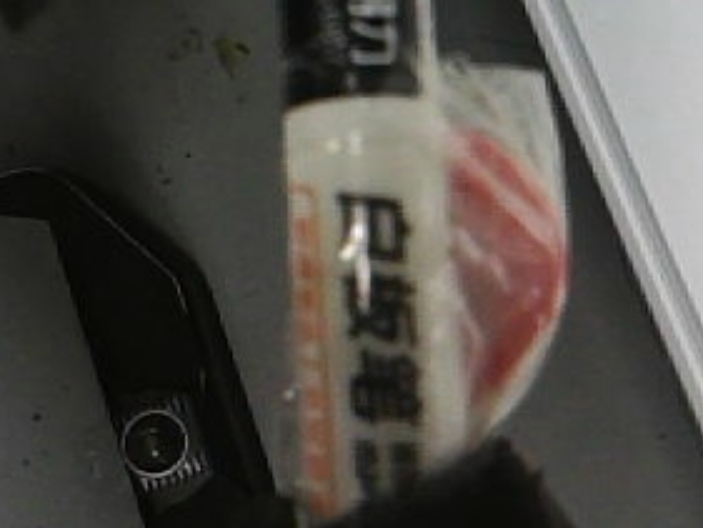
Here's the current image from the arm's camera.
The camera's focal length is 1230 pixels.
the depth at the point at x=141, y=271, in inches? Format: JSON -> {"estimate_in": 40.4}
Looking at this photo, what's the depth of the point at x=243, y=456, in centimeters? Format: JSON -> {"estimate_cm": 105.4}
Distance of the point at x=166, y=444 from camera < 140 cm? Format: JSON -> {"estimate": true}
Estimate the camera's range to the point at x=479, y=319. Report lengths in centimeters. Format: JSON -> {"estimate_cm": 12.3}
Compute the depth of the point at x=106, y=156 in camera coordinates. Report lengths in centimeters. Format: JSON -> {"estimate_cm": 116.2}
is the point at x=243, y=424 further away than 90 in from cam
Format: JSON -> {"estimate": false}
